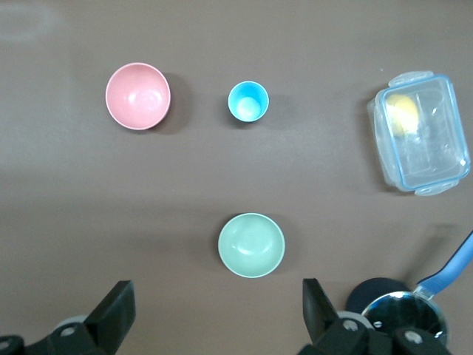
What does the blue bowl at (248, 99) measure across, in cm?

8 cm

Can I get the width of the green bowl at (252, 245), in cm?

14 cm

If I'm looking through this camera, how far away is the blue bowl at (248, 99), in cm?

62 cm

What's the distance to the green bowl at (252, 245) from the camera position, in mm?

627 mm

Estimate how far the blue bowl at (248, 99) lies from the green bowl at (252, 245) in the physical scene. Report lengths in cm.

32 cm

